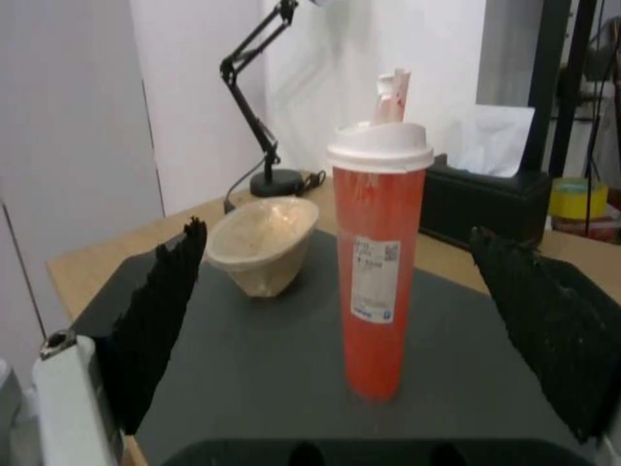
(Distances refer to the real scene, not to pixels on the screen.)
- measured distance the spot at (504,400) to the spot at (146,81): 111.8 cm
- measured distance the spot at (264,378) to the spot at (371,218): 18.6 cm
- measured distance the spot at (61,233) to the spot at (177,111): 44.8 cm
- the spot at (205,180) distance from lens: 113.3 cm
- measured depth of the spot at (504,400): 30.3 cm
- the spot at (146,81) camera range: 100.4 cm
